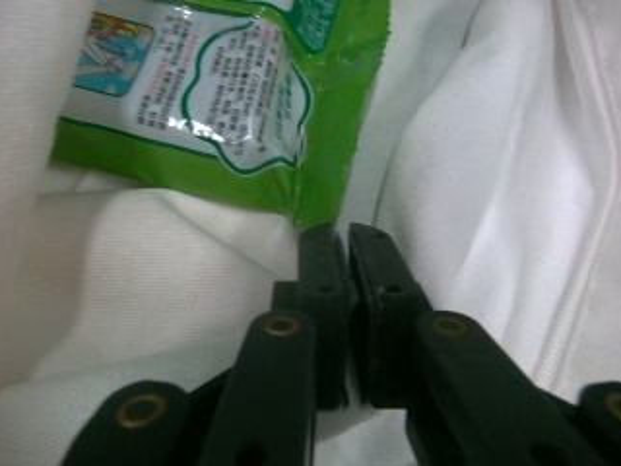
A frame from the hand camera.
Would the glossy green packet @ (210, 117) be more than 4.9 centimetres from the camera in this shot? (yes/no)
Yes.

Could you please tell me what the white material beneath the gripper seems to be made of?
Woven fabric

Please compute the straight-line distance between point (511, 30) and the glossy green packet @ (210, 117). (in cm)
It's about 10.9 centimetres.

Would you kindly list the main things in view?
Green packet, white cloth, black gripper

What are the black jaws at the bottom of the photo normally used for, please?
Gripping and picking up objects

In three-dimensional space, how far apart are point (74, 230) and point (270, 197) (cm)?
5.2 centimetres or so.

